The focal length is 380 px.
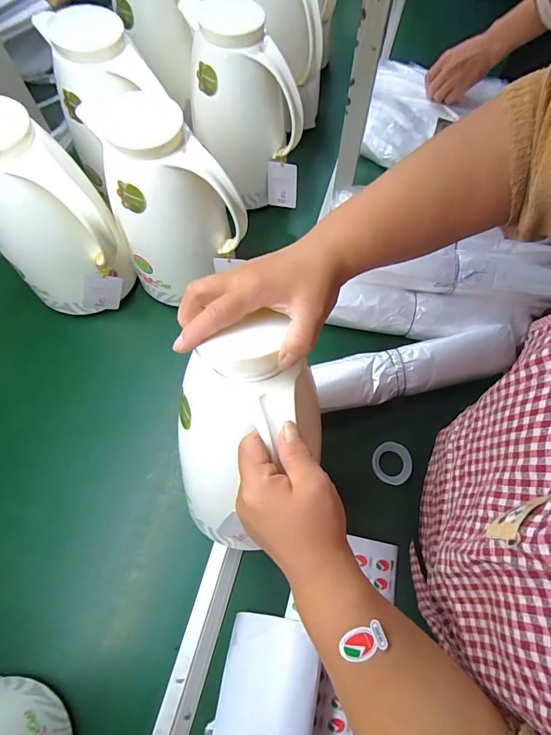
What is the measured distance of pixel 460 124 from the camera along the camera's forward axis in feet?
1.019

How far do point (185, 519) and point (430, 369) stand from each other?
1.357 ft

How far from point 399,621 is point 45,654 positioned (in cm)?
43.4

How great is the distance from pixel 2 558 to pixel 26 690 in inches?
6.08

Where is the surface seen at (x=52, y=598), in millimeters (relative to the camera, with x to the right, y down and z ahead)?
(-270, 289, 460)

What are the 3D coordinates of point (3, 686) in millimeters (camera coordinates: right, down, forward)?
(-289, 346, 396)

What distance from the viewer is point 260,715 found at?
1.312 feet

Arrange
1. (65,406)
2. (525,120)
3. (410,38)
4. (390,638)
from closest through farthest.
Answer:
(390,638) < (525,120) < (65,406) < (410,38)

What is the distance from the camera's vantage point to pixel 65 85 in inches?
21.69

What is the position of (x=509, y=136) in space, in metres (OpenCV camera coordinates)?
(0.175, -0.167, 0.284)

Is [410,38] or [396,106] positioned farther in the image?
[410,38]

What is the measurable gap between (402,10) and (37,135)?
4.142 feet

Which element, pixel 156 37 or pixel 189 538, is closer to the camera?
pixel 189 538

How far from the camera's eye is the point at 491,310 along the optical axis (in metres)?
0.603

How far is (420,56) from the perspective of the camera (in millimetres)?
1275

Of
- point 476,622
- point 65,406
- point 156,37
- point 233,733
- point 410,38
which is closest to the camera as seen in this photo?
point 476,622

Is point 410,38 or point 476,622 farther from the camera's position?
point 410,38

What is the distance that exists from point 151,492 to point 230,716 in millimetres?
283

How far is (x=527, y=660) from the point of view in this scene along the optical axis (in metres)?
0.195

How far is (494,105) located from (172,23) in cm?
58.3

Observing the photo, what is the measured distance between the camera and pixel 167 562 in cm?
49.1

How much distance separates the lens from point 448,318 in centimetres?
59.5

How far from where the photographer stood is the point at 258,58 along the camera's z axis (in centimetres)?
55.4
